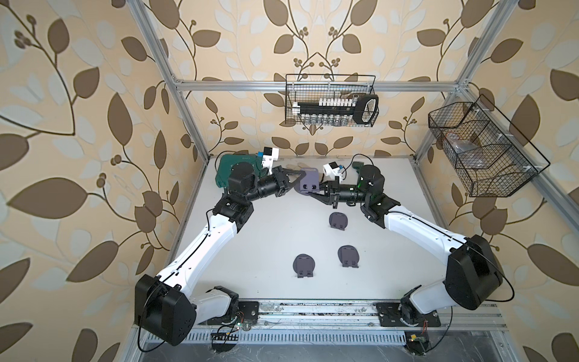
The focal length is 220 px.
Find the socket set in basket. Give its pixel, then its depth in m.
(362, 109), 0.840 m
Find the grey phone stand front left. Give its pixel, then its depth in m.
(303, 265), 0.855 m
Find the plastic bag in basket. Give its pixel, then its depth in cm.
(470, 155), 71.3 cm
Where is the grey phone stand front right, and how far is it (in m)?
(348, 255), 0.880 m
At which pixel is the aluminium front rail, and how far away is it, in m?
(270, 315), 0.771 m
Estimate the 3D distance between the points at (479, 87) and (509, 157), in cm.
33.2
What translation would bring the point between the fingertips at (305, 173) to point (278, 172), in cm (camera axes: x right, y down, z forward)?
-7.6, -0.2, -6.9
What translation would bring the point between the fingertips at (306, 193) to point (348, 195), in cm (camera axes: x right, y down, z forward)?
12.4, 0.3, -3.8
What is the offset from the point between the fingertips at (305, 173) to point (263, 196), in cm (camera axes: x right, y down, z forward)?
-11.9, 6.4, -5.7
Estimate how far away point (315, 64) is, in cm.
88.2
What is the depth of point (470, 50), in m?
0.84
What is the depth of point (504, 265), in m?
0.75
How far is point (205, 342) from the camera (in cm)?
71.0
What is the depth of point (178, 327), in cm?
40.8
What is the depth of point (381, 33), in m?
0.80
